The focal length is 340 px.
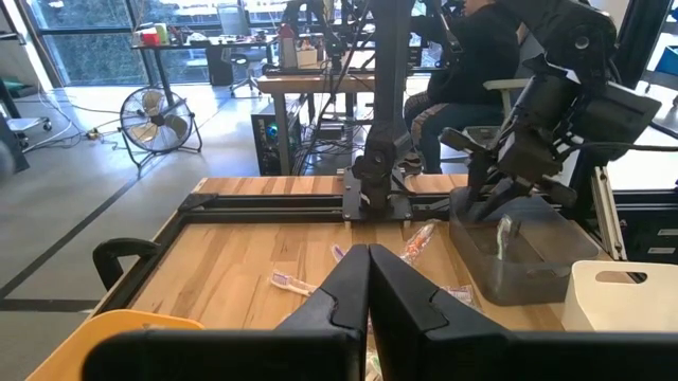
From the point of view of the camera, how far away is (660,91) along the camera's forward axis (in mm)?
3498

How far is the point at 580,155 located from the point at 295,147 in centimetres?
197.5

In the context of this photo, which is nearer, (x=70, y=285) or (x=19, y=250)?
(x=70, y=285)

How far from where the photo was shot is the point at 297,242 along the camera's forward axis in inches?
23.51

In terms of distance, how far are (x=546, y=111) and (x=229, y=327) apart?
479mm

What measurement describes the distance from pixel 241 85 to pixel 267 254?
4.369 m

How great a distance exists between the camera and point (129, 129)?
2.982 m

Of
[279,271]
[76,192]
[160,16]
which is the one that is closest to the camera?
[279,271]

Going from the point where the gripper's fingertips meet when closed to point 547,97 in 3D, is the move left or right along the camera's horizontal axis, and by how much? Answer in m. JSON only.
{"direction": "right", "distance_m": 0.235}

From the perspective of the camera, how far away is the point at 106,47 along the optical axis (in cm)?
439.9

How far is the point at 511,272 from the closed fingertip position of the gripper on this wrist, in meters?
0.389

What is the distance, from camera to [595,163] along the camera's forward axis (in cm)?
57.1

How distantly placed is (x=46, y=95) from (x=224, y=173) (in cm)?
356.5

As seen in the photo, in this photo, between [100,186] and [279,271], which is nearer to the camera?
[279,271]

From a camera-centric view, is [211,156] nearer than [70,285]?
No

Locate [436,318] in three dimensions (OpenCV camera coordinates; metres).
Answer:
(0.017, 0.022, 0.061)

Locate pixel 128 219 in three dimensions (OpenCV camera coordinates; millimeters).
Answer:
(-1427, 174, 2286)

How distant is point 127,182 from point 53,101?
2832 millimetres

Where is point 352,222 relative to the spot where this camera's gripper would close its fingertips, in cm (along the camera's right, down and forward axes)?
(1.0, 3.5, 53.2)

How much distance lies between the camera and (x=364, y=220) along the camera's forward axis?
61.9 cm

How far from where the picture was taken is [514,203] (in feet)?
1.906

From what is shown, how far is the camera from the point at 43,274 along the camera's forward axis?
1.863 metres

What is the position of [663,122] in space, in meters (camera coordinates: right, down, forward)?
(3.026, -0.671, 3.185)

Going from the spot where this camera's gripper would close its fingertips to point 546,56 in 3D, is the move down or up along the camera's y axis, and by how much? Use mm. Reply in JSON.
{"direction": "up", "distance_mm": 175}

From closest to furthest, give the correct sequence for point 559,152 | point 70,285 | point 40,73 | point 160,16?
1. point 559,152
2. point 70,285
3. point 160,16
4. point 40,73

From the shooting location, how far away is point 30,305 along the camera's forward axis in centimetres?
167.8

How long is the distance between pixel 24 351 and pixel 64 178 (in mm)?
1897
